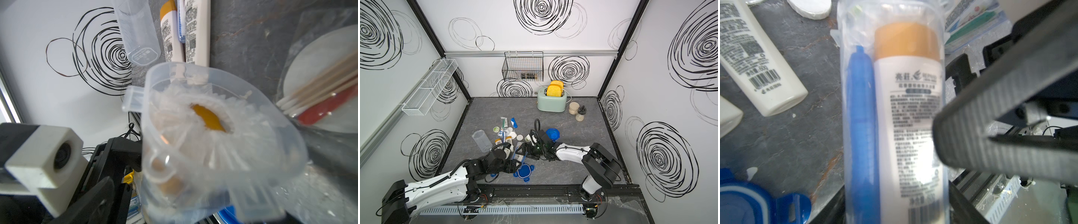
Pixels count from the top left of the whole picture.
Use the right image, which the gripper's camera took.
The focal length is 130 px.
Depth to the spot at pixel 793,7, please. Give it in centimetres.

13.8 cm

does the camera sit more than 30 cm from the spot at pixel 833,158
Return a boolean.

false

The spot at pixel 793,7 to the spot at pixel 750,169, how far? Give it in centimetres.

15.9 cm

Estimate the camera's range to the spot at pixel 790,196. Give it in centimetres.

12.0 cm

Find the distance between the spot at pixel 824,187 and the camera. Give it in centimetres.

13.6 cm

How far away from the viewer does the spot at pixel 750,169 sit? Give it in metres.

0.112 m

